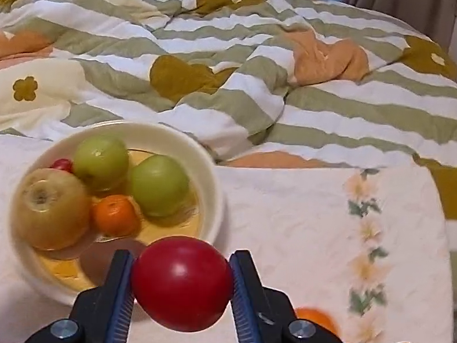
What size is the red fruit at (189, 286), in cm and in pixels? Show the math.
Physical size ≈ 3.1 cm
Opposite edges: (136, 259), (226, 305)
Apparent size = √((226 − 136)² + (305 − 259)²) = 101 px
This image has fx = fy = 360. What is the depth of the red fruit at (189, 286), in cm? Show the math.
Depth = focal length × physical size / apparent size = 360 × 3.1 / 101 = 11.0 cm
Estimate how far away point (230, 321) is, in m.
0.26
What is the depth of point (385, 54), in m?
0.79
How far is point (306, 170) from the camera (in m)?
0.37
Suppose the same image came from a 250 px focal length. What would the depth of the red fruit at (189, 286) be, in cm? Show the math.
Depth = focal length × physical size / apparent size = 250 × 3.1 / 101 = 7.7 cm
